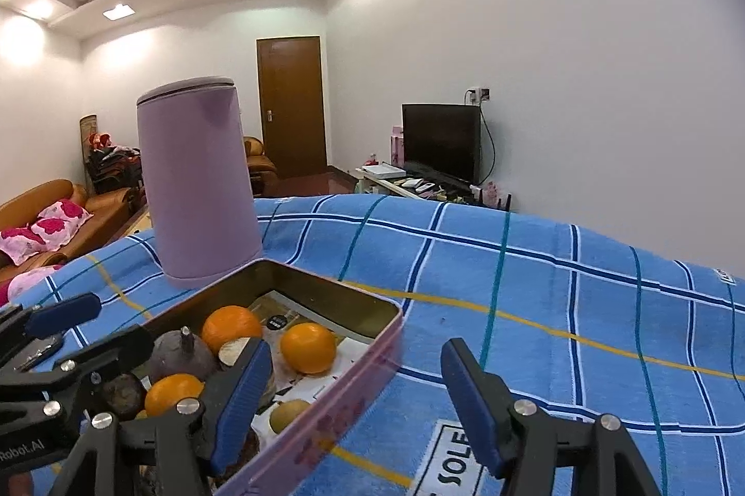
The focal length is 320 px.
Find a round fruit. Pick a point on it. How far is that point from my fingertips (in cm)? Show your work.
Where the fingertips would meet: pixel (357, 348), depth: about 12.9 cm
Round fruit: pixel (309, 346), depth: about 20.4 cm
Forward = object depth - fingertip depth = 20.4 - 12.9 = 7.5 cm
Right of the fingertips: about -3.1 cm
Down from the fingertips: about 2.0 cm
Total distance = sqrt(forward^2 + right^2 + down^2) = sqrt(7.5^2 + (-3.1)^2 + 2.0^2) = 8.4 cm
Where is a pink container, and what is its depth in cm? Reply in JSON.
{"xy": [194, 165], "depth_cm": 28.1}
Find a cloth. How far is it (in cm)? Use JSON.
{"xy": [586, 304], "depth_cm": 23.0}
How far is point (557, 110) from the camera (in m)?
1.082
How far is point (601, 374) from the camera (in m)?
0.179
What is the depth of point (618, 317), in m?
0.212
